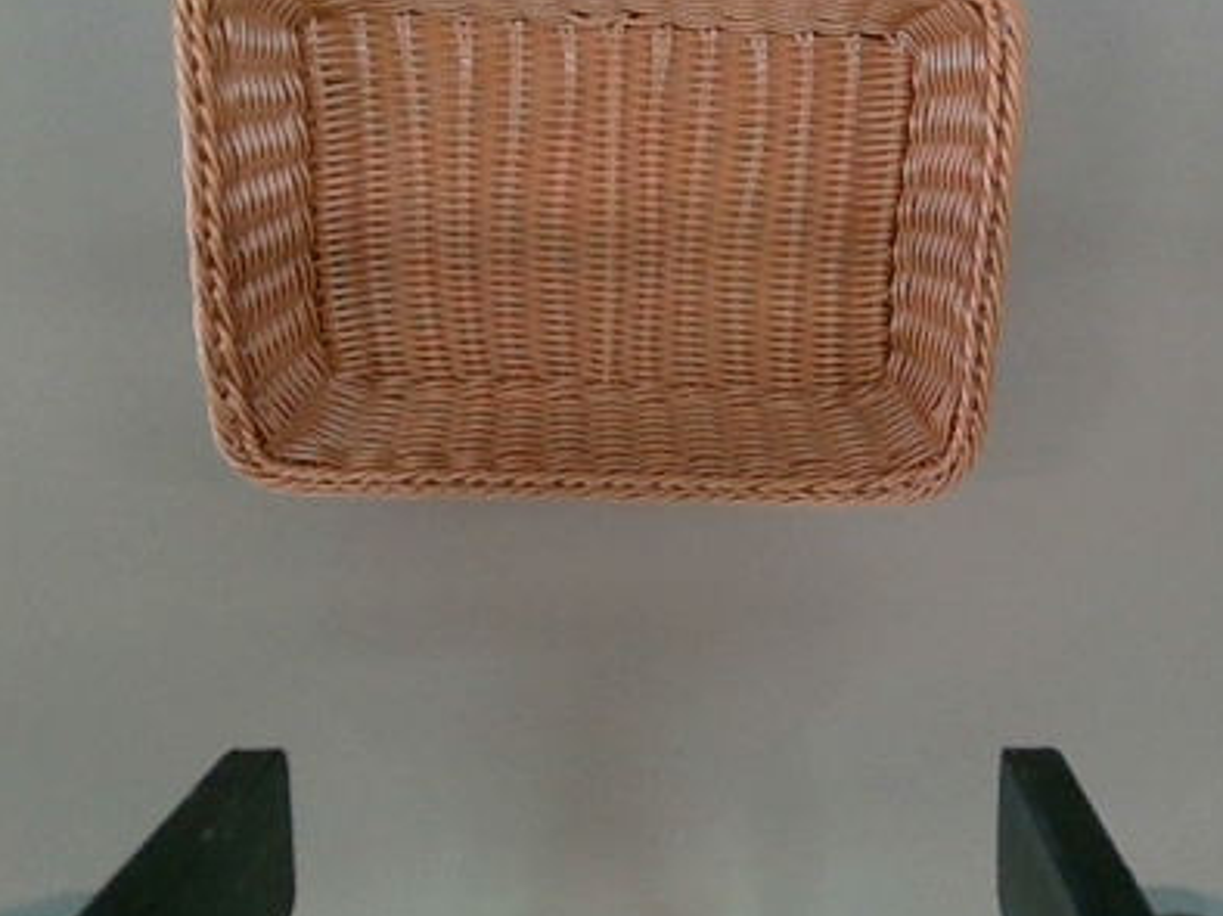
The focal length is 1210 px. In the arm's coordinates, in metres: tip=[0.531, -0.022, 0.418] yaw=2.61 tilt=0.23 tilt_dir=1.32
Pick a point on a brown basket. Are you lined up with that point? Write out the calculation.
Brown basket: pixel (572, 212)
Spot straight below the gripper: (640, 179)
Gap right in the picture ~ -0.032 m
Gap up in the picture ~ -0.014 m
Picture right, in the arm's axes = (cos(yaw), sin(yaw)) = (cos(2.61), sin(2.61)) = (-0.862, 0.507)
Picture up, in the arm's axes = (-sin(yaw), cos(yaw)) = (-0.507, -0.862)
Move = gap right * picture right + gap up * picture up = -0.032 * (-0.862, 0.507) + (-0.014) * (-0.507, -0.862) = (0.035, -0.004) m
Target = tip + move = (0.531, -0.022) + (0.035, -0.004) = (0.566, -0.026) m
Distance to move = sqrt(0.035**2 + (-0.004)**2) = 0.035 m
Lined up (within 0.02 m)? 0.035 >= 0.02, so no
